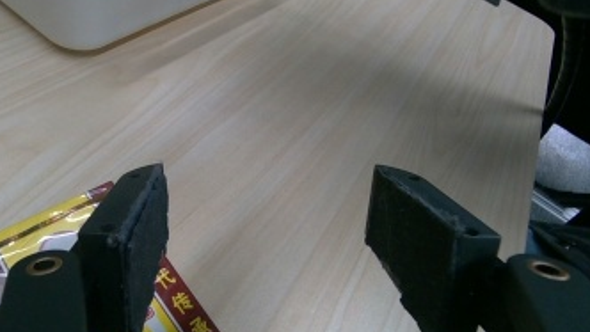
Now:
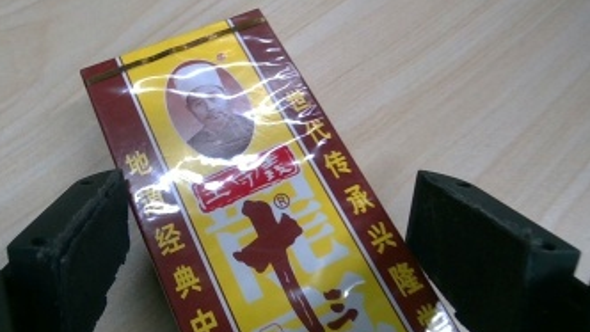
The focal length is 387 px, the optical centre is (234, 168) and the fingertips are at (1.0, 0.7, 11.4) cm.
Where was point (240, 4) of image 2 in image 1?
[97, 165]
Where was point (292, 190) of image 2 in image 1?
out of view
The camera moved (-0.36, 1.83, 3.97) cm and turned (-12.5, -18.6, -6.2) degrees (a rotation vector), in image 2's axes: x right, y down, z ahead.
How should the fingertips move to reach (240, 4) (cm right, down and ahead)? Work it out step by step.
Match in image 1: (97, 165)
Lens distortion: small
Corrected for the turn = (97, 165) rotated by (12.5, 18.6, 6.2) degrees = (232, 73)
Disparity in y = 73 − 4 = 69 px
Pixels from centre = 73 − 168 = -95 px
Depth = (focal length × move down − pixels from centre × move ahead) / disparity = (387 × 1.83 − (-95) × 3.97) / 69 = (708.21 − (-377.15)) / 69 = 1085.36 / 69 = 15.7 cm
Right of the camera = (x − centre x) × depth / focal length = (240 − 234) × 15.7 / 387 = 0.2 cm
Down from the camera = (y − centre y) × depth / focal length = (4 − 168) × 15.7 / 387 = -6.7 cm
Offset = (right, down, depth) − fingertips = (0.2, -6.7, 15.7) − (1.0, 0.7, 11.4) = (-0.8, -7.4, 4.3) cm
Between the fingers? no
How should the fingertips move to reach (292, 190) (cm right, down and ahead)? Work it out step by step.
Match in image 1: out of view, so can't triangulate
Estimated depth ≈ 10.1 cm
Right of the camera = (x − centre x) × depth / focal length = (292 − 234) × 10.1 / 387 = 1.5 cm
Down from the camera = (y − centre y) × depth / focal length = (190 − 168) × 10.1 / 387 = 0.6 cm
Offset = (right, down, depth) − fingertips = (1.5, 0.6, 10.1) − (1.0, 0.7, 11.4) = (0.5, -0.1, -1.3) cm
Between the fingers? yes
